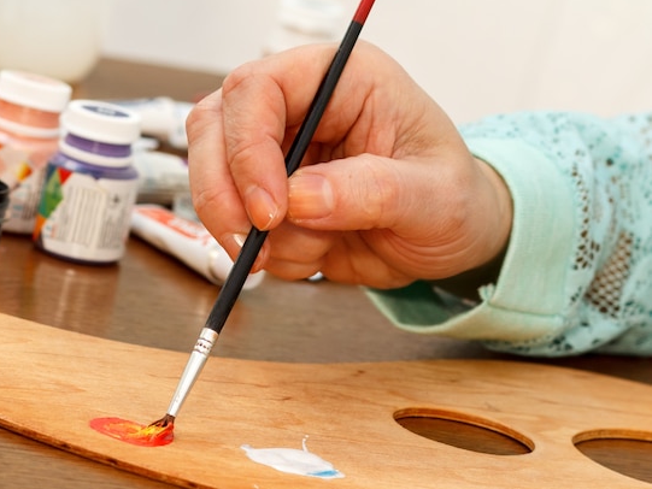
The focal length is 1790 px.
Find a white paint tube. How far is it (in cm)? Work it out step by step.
Position in the image: (186, 242)
Opposite edges: (133, 210), (256, 286)
Size in the image = sqrt((256 - 133)**2 + (286 - 210)**2) = 145 px
Physical size ~ 6.7 cm
Distance = focal length * physical size / size in the image = 1790 * 6.7 / 145 = 82.7 cm
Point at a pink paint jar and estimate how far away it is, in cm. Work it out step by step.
Position in the image: (21, 140)
Opposite edges: (10, 231), (28, 72)
Size in the image = sqrt((28 - 10)**2 + (231 - 72)**2) = 160 px
Physical size ~ 7.3 cm
Distance = focal length * physical size / size in the image = 1790 * 7.3 / 160 = 81.7 cm
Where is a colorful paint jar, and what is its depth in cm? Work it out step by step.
Position in the image: (89, 186)
Opposite edges: (76, 260), (105, 102)
Size in the image = sqrt((105 - 76)**2 + (260 - 102)**2) = 161 px
Physical size ~ 7.1 cm
Distance = focal length * physical size / size in the image = 1790 * 7.1 / 161 = 78.9 cm
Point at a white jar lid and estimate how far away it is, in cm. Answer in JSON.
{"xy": [31, 90], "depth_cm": 81.2}
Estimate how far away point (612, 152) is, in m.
0.829
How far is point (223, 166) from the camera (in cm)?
69.8
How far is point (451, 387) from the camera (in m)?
0.740
